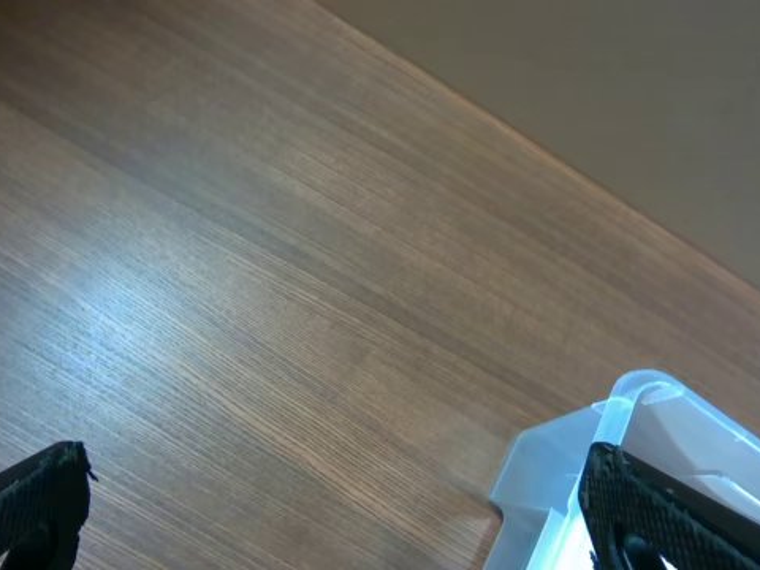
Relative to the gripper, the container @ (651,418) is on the right.
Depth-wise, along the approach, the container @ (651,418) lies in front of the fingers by 171 mm.
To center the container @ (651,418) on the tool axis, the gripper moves 188 mm right and 135 mm down.
